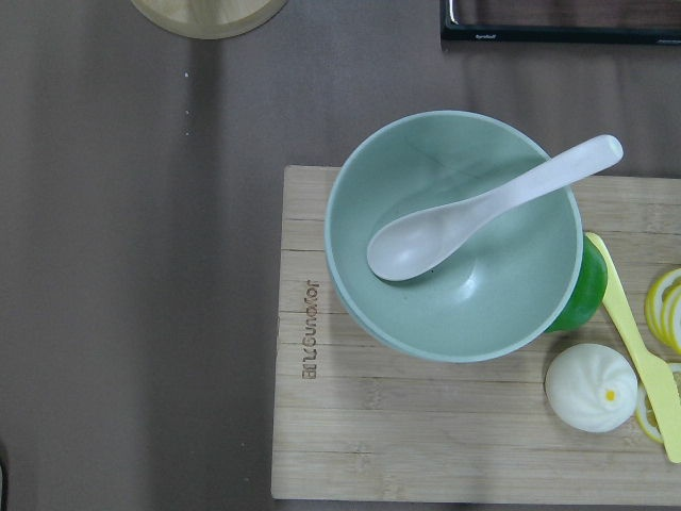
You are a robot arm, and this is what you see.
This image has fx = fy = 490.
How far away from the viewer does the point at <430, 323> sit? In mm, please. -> Approximately 290 mm.
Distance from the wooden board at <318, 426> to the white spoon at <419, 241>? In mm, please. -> Approximately 156 mm.
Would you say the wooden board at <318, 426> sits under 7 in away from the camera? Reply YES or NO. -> NO.
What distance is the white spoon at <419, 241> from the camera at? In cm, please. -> Approximately 30 cm.
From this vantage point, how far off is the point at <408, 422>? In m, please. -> Approximately 0.35 m.
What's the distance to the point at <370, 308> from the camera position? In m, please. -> Approximately 0.28 m.
